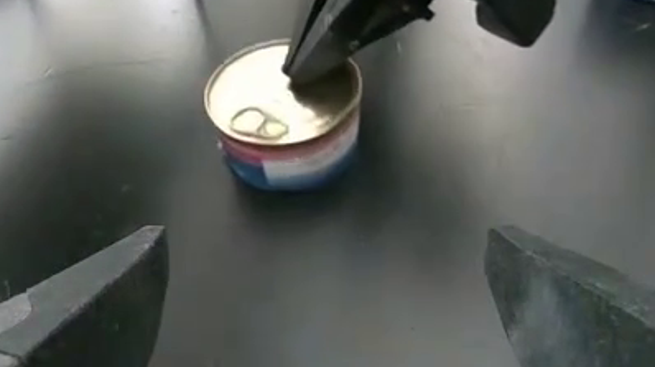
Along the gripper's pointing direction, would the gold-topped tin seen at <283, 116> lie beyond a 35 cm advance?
No.
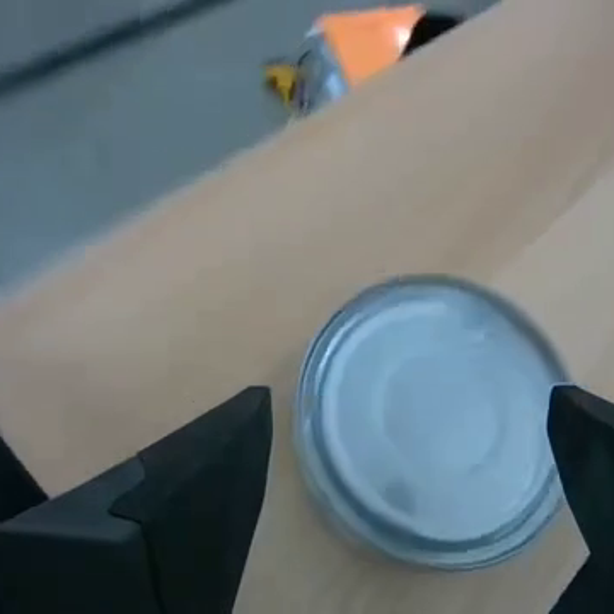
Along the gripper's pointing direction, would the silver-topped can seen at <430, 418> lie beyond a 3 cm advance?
Yes.
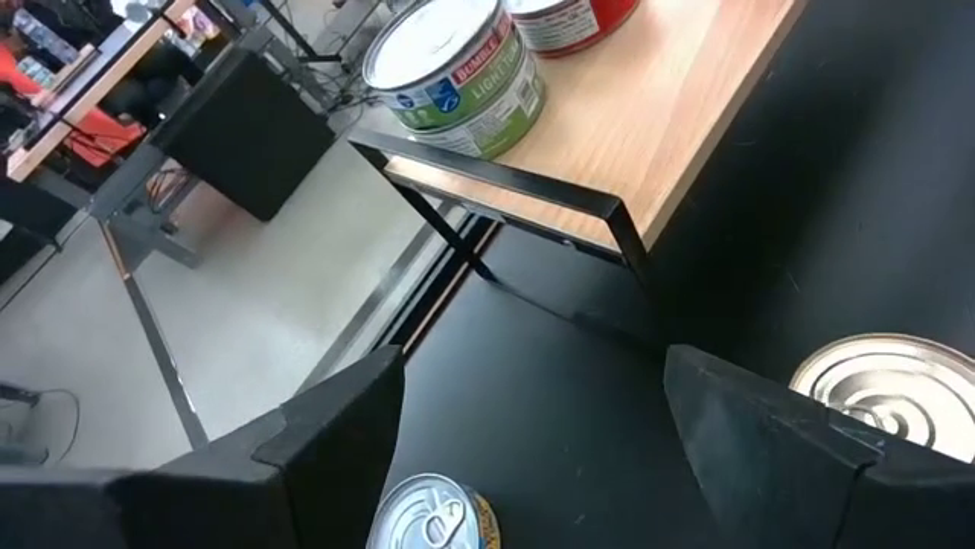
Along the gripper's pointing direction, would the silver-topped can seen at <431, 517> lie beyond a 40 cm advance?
No.
